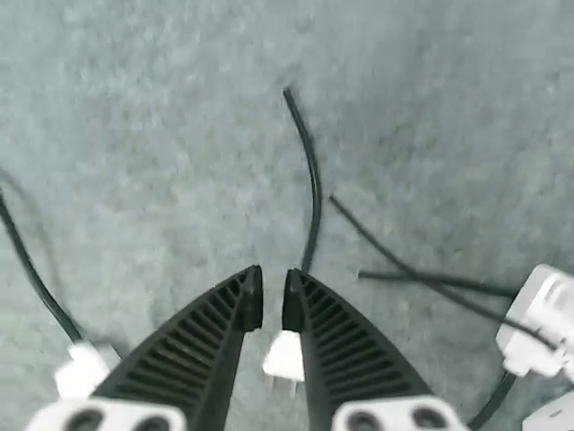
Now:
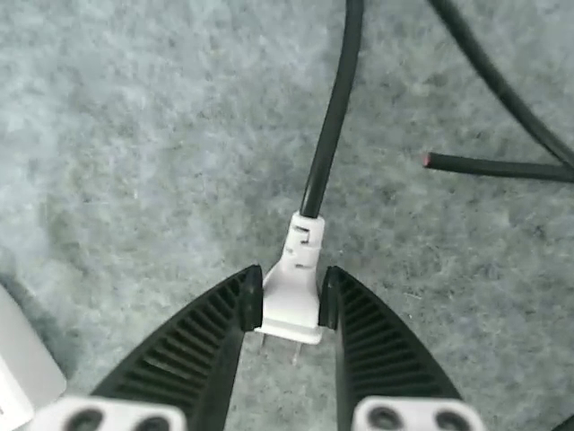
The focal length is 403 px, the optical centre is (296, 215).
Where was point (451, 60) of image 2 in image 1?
[366, 223]
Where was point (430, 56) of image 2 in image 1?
[356, 221]
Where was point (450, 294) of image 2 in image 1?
hidden
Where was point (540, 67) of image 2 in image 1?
[411, 226]
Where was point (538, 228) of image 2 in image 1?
[424, 310]
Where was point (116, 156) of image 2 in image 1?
[194, 275]
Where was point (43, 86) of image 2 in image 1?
[158, 239]
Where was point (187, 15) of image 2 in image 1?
[235, 204]
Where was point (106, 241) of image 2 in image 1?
hidden
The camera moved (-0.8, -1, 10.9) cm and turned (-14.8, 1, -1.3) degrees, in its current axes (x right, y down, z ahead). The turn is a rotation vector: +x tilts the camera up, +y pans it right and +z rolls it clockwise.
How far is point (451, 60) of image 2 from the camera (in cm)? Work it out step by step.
Same point in image 1: (366, 223)
Lens distortion: small
With the camera's turn undone = (366, 223) rotated by (14.8, -1, 1.3) degrees = (362, 119)
Parallax in x = 362 - 451 = -89 px
Pixels from centre = 362 - 296 = 66 px
Depth = (focal length · move right - pixels from centre · move ahead) / parallax = (403 · (-0.8) - 66 · 10.9) / (-89) = (-322.4 - 719.4) / (-89) = -1041.8 / (-89) = 11.7 cm
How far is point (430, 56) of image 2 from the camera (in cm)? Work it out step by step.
Same point in image 1: (356, 221)
Lens distortion: small
With the camera's turn undone = (356, 221) rotated by (14.8, -1, 1.3) degrees = (352, 116)
Parallax in x = 352 - 430 = -78 px
Pixels from centre = 352 - 296 = 56 px
Depth = (focal length · move right - pixels from centre · move ahead) / parallax = (403 · (-0.8) - 56 · 10.9) / (-78) = (-322.4 - 610.4) / (-78) = -932.8 / (-78) = 12.0 cm
